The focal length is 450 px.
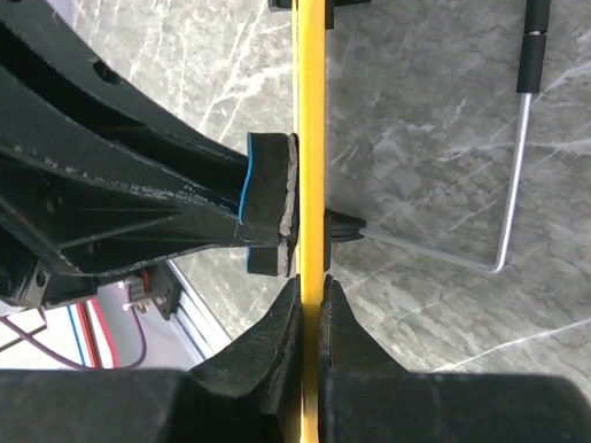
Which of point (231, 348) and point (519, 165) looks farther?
point (519, 165)

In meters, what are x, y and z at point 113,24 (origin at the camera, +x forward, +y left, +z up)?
(0.536, 0.208, 0.226)

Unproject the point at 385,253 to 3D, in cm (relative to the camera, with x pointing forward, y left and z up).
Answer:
(30.1, -6.1, -2.1)

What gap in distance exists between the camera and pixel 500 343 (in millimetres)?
249

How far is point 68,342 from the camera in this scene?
2.748 feet

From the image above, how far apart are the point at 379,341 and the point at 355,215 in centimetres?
9.4

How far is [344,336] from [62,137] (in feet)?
0.318

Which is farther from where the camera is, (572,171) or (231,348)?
(572,171)

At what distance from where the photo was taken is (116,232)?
165mm

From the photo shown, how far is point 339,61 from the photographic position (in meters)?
0.297

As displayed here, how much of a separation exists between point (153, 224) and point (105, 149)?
0.034 meters

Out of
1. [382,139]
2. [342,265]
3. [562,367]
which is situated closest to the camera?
[562,367]

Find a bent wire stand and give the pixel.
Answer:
[521, 132]

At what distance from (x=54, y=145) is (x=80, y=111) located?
0.082 feet

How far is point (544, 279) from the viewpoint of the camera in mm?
223

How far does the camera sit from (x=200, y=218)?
16.8 centimetres

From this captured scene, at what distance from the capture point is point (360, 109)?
0.955ft

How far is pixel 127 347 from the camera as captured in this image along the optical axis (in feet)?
2.302
